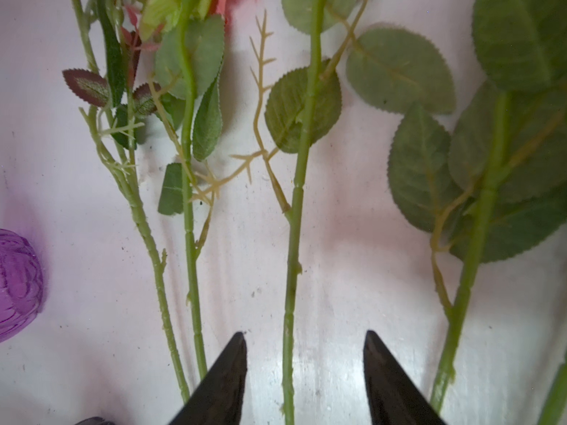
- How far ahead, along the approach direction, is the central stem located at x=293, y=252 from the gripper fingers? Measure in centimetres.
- Something like 4.6 cm.
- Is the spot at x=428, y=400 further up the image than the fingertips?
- No.
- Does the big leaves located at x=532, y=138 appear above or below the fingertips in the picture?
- In the picture, the big leaves located at x=532, y=138 is above the fingertips.
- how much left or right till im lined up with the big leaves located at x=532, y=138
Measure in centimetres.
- 7.8 cm to the right.
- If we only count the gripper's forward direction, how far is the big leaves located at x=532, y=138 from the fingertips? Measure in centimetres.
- 1.9 cm ahead.
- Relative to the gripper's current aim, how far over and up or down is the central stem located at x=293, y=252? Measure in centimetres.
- 0.2 cm to the left and 0.6 cm up.
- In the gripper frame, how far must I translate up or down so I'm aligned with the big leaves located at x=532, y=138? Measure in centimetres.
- Move 7.0 cm up.
